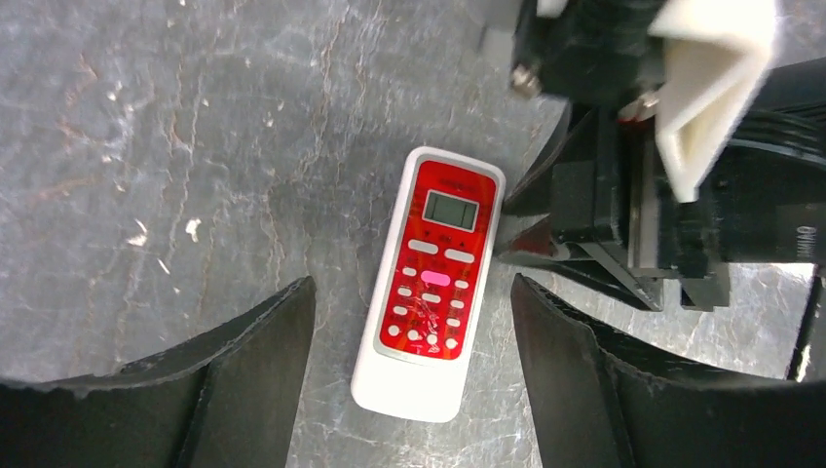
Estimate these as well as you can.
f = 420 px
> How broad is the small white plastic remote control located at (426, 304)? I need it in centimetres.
5.3 centimetres
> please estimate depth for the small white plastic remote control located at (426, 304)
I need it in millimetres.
205 millimetres
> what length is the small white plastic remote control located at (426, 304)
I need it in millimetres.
133 millimetres
